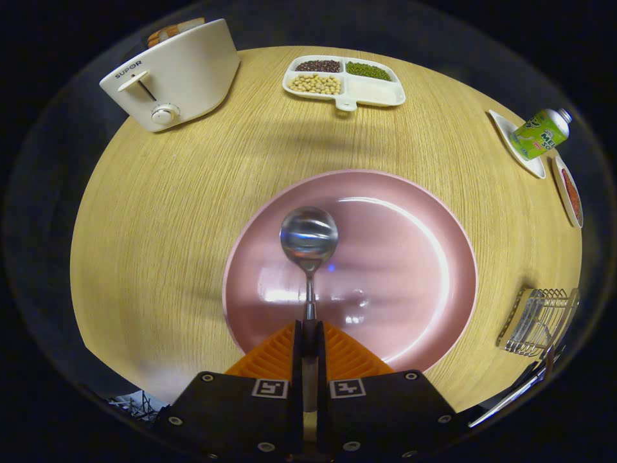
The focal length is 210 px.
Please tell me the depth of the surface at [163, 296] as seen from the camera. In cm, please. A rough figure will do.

17 centimetres

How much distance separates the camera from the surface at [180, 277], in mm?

176 millimetres

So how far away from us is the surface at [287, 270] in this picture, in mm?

164 millimetres

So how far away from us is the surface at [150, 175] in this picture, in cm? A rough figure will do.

20 centimetres

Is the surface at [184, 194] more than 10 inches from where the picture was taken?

no

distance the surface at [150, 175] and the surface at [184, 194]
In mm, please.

78 millimetres

